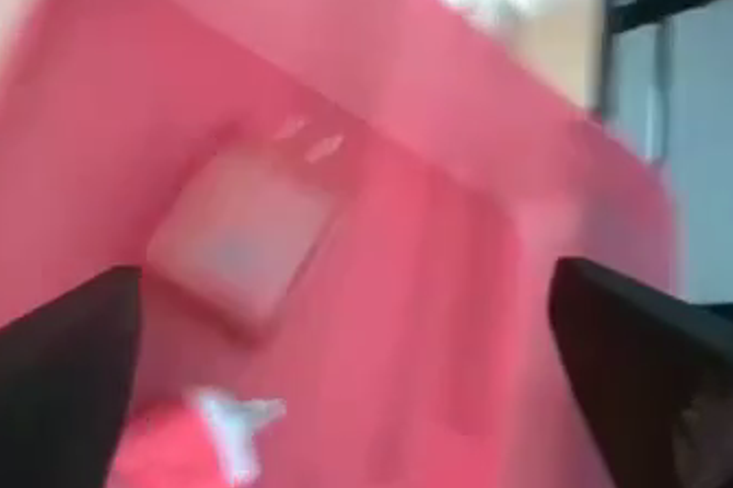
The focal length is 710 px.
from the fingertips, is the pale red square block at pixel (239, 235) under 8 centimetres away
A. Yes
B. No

B.

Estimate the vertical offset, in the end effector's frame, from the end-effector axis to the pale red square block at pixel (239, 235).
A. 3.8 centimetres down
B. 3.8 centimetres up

A.

